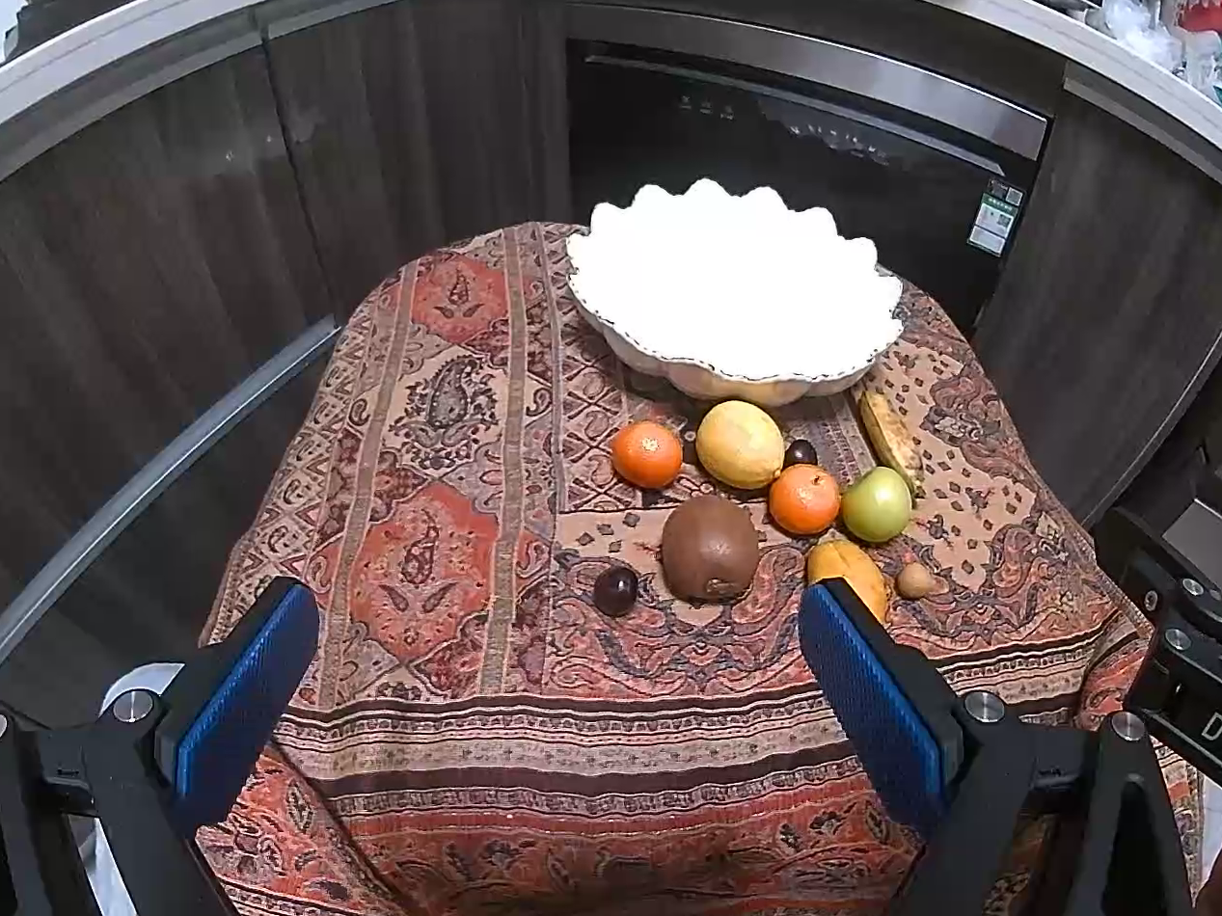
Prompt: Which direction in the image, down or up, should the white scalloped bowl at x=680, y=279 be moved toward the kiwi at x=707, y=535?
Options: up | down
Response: down

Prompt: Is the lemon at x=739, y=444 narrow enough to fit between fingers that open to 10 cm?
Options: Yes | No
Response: Yes

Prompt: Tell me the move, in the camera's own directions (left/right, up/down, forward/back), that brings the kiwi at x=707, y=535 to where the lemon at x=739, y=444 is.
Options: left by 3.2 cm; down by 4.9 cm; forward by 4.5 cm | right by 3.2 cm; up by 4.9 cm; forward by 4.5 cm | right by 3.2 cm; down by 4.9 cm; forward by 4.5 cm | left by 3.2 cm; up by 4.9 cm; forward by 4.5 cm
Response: right by 3.2 cm; up by 4.9 cm; forward by 4.5 cm

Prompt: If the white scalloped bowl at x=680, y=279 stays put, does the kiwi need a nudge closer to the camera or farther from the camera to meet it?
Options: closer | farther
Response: farther

